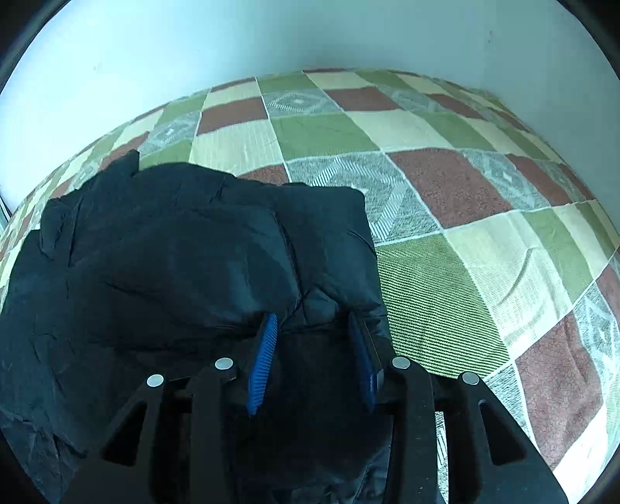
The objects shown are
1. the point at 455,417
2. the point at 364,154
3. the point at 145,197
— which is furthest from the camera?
the point at 364,154

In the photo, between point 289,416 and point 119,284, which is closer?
point 289,416

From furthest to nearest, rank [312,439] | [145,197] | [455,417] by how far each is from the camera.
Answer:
[145,197] > [312,439] > [455,417]

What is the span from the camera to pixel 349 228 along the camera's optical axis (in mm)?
118

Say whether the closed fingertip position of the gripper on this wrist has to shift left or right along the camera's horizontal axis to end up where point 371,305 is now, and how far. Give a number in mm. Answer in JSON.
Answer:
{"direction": "right", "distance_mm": 26}

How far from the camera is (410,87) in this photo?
0.35 meters

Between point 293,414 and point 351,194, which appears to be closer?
point 293,414

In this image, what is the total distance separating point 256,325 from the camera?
0.337 ft

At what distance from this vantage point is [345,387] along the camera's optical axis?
0.305 feet

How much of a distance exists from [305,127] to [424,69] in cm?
51.1

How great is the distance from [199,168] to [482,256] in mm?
232

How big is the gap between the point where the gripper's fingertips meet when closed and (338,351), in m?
0.03

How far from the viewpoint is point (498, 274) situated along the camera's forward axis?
0.438 ft

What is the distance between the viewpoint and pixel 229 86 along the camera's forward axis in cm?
36.7

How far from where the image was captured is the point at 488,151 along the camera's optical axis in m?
0.23

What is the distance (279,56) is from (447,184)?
0.47 metres

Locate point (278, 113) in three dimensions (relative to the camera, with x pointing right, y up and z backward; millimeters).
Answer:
(-45, 191, -267)

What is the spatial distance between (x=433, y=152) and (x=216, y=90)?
1.385 ft

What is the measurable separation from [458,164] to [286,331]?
0.23 meters

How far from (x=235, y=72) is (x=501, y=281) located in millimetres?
585

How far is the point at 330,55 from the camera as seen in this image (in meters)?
0.39

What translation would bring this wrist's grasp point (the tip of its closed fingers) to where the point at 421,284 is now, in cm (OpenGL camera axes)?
(6.6, 2.1, -0.6)

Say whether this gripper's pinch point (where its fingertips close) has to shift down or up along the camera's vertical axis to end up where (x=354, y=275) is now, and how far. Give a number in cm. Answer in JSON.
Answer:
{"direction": "up", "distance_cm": 2.9}

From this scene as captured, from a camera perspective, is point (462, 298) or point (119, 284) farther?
point (462, 298)

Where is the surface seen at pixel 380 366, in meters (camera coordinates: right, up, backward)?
(0.023, -0.037, -0.073)

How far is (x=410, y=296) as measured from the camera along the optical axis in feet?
0.43

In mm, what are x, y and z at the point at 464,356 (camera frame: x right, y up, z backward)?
(86, -55, -108)
